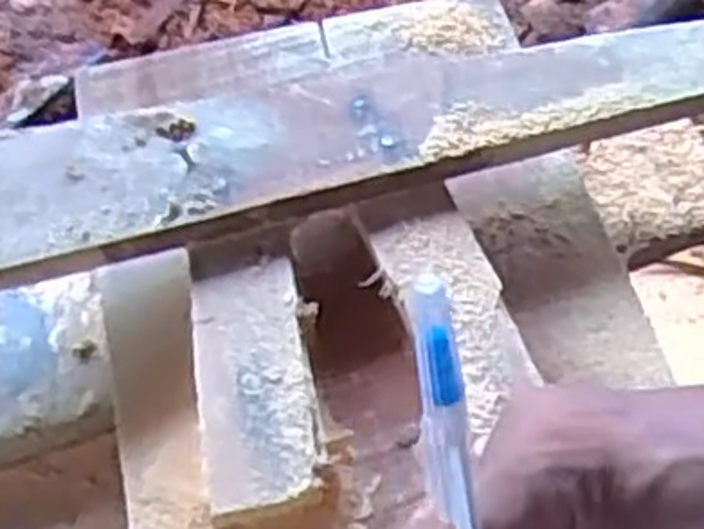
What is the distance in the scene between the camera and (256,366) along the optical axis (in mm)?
443

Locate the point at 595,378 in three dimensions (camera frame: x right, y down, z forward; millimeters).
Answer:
(106, 50, 463)

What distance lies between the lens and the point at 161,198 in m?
0.47

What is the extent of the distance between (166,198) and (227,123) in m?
0.04

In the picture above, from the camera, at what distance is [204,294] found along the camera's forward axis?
0.46m

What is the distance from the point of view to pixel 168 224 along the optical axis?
0.46 metres

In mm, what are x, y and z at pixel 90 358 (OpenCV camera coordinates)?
(-113, 40, 514)

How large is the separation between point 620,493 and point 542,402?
0.113ft

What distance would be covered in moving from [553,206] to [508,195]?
0.02 metres

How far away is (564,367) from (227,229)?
0.15 metres

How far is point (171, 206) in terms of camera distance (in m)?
0.47

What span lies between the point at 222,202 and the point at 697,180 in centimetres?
25.2

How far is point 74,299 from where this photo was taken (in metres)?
0.53

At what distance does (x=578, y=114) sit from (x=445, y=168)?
2.58 inches

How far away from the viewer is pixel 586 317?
1.560 ft

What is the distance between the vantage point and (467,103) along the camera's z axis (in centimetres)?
48.0

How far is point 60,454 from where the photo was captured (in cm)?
51.8

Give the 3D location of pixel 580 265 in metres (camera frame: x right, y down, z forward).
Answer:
(0.106, 0.001, 0.490)
